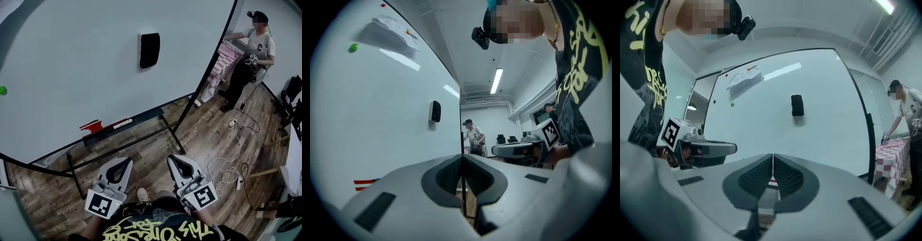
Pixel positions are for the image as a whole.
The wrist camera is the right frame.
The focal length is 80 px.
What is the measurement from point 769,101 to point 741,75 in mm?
429

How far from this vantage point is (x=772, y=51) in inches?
50.11

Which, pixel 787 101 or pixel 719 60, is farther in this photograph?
pixel 719 60

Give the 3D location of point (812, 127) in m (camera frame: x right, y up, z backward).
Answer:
(0.197, -0.035, -0.350)

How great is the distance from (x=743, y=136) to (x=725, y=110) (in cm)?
27.5

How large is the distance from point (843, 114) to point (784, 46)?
1852 millimetres

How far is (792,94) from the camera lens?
16.95 inches

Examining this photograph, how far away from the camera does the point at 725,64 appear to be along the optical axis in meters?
1.47

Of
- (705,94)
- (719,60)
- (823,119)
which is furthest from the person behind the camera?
(719,60)

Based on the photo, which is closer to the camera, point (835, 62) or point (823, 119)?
point (823, 119)

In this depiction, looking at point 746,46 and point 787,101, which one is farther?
point 746,46

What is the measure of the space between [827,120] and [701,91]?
241.0cm

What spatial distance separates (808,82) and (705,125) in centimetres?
89.3

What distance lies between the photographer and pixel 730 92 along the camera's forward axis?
0.61 meters

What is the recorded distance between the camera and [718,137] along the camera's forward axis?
1.671 feet

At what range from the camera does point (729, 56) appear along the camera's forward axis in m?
1.57

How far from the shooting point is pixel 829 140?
0.31m

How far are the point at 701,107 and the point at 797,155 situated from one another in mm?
2071

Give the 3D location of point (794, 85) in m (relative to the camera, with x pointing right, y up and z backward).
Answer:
(0.146, 0.215, -0.444)

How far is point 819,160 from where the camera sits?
11.77 inches

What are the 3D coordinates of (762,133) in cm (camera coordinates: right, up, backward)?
(-4.6, -7.1, -41.8)

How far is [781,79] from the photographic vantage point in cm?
48.9

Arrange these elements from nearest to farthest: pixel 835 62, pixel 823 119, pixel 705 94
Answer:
pixel 823 119, pixel 835 62, pixel 705 94
